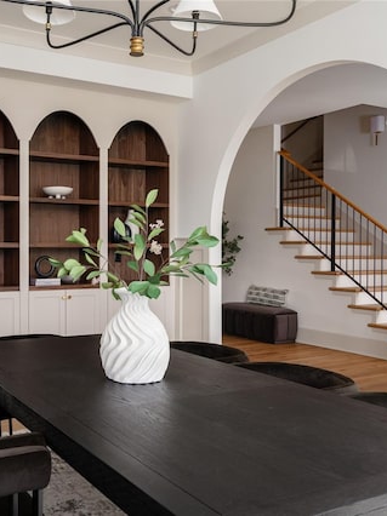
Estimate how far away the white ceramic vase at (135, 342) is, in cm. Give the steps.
Edges: (127, 289), (127, 384)
True span ≈ 34.1 cm
Span in the image = 384 − 289 = 95 px
Focal length ≈ 580 px
Distance from the camera = focal length × true span ÷ span in the image = 580 × 34.1 ÷ 95 = 208.2 cm
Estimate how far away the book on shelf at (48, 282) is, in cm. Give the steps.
Edges: (32, 282), (61, 282)
True span ≈ 25.2 cm
Span in the image = 61 − 32 = 29 px
Distance from the camera = focal length × true span ÷ span in the image = 580 × 25.2 ÷ 29 = 504.0 cm
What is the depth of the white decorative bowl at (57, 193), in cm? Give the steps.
Edges: (42, 190), (73, 190)
True span ≈ 27.7 cm
Span in the image = 73 − 42 = 31 px
Distance from the camera = focal length × true span ÷ span in the image = 580 × 27.7 ÷ 31 = 518.3 cm
